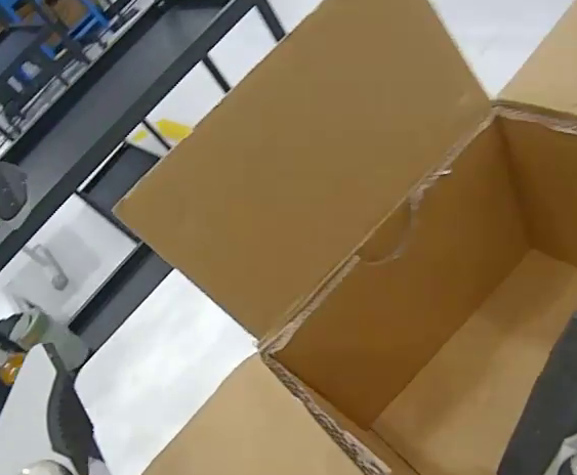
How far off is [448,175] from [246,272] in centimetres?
14.9

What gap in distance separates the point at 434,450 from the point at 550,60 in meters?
0.293

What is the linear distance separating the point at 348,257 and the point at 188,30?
67.0 cm

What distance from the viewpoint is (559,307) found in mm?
381

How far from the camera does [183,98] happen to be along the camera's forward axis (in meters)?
2.453

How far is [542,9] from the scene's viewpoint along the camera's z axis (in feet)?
5.272

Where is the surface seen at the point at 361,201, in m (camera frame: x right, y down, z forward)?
(0.045, -0.020, 0.321)

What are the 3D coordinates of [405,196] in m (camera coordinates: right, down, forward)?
(0.075, -0.024, 0.327)

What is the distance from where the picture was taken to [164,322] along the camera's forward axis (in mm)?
631

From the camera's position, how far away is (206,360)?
0.562 m

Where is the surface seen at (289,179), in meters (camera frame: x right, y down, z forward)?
(-0.001, -0.031, 0.308)

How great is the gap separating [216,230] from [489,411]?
0.806ft

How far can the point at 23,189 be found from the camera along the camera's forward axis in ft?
1.489

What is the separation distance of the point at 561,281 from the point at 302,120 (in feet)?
0.835

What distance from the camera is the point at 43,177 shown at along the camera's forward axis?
0.785 metres

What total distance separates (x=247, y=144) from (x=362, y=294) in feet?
0.407

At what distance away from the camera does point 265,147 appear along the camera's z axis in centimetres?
30.2

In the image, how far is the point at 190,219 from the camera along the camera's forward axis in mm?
298
